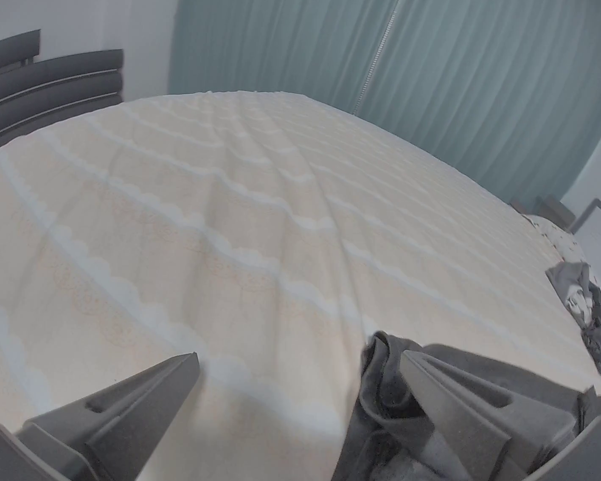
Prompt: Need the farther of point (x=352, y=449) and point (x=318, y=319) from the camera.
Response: Point (x=318, y=319).

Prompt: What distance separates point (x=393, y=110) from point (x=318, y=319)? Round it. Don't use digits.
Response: Five feet.

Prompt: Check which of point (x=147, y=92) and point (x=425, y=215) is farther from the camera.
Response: Point (x=147, y=92).

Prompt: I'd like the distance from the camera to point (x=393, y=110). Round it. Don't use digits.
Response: Four feet.

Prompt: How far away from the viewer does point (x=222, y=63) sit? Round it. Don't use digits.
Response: Four feet.

